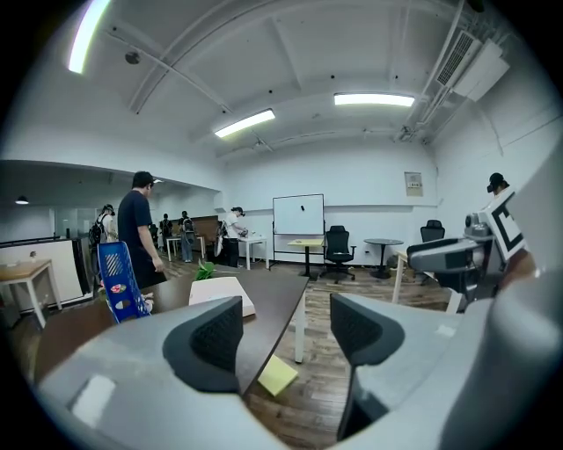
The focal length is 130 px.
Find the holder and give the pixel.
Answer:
(120, 281)

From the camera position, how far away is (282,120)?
2.289 m

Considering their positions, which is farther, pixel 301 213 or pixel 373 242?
pixel 301 213

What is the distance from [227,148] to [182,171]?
1.415m

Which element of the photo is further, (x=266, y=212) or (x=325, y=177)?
(x=266, y=212)

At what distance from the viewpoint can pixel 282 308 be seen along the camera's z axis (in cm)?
48.8

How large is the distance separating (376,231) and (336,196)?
3.974 ft

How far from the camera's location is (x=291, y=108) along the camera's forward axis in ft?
6.443

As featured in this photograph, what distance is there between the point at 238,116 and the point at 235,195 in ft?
6.818

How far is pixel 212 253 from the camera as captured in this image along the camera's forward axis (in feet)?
11.408

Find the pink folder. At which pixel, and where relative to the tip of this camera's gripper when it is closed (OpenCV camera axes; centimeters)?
[220, 290], offset (-30.5, 22.0, 42.2)

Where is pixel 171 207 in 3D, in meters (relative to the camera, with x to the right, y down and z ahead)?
(-5.090, -0.985, 4.803)

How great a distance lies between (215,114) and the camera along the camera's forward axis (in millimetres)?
2025

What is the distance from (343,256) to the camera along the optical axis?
2352 millimetres

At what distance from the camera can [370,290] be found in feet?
5.963

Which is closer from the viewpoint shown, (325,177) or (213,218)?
(325,177)

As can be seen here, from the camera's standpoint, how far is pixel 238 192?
3.579 metres

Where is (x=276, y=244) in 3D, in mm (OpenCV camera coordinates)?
(-240, 376, 3304)

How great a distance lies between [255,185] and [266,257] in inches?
75.29
